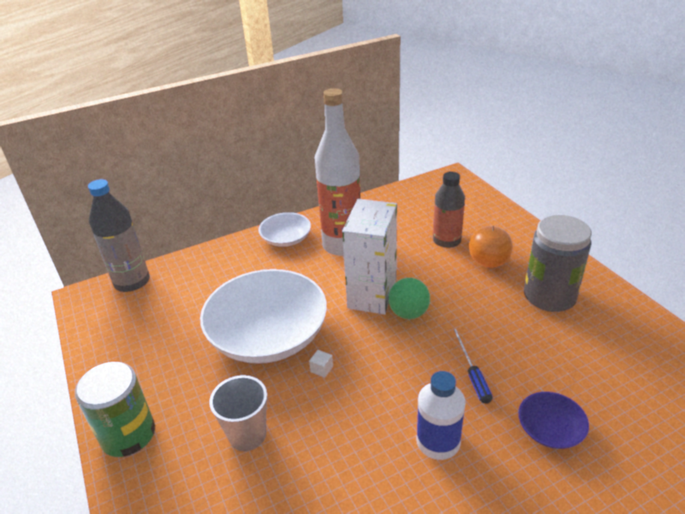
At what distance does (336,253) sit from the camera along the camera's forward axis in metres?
1.098

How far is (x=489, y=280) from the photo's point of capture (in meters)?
1.023

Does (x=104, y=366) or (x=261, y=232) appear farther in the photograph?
(x=261, y=232)

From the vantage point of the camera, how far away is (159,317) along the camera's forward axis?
0.992m

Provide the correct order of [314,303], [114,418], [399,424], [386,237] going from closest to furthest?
[114,418] < [399,424] < [386,237] < [314,303]

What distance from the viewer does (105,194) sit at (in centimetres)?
95.3

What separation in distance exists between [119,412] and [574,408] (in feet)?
1.922

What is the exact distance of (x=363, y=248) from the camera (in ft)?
2.941

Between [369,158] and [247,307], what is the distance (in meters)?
0.728

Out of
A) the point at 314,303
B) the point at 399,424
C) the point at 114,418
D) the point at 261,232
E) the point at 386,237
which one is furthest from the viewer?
the point at 261,232

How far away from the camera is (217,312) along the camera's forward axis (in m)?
0.950

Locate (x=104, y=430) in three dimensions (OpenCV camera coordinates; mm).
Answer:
(-299, 217, 742)

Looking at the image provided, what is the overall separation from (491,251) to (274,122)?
645 millimetres

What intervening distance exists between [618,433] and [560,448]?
3.76 inches

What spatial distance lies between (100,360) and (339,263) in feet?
1.413

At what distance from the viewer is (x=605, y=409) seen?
802 mm

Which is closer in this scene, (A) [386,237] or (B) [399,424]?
(B) [399,424]

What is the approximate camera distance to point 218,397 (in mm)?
768

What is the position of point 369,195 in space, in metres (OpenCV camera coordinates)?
(0.057, -0.130, 1.258)

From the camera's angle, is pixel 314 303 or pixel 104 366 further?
pixel 314 303

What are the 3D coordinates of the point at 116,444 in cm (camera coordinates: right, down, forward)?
(-29.1, 24.0, 75.9)

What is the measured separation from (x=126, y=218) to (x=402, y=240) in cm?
49.5

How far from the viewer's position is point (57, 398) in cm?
190.0
